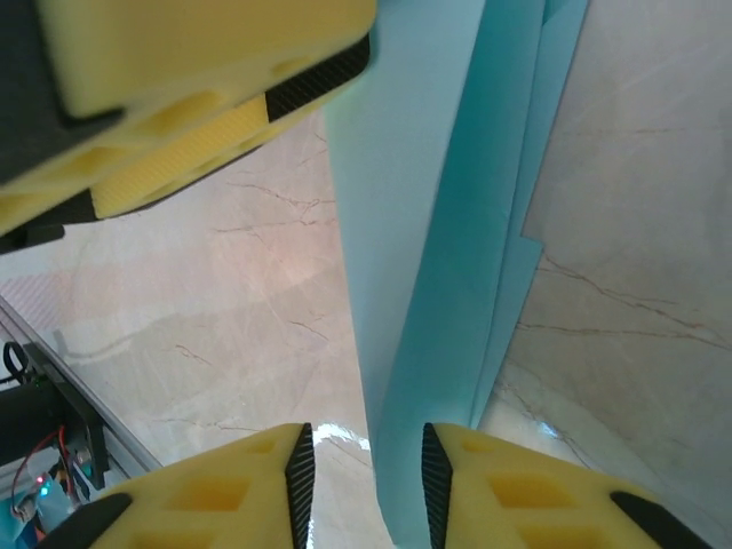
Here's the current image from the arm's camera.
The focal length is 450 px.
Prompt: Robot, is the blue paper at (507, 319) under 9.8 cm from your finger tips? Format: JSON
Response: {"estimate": true}

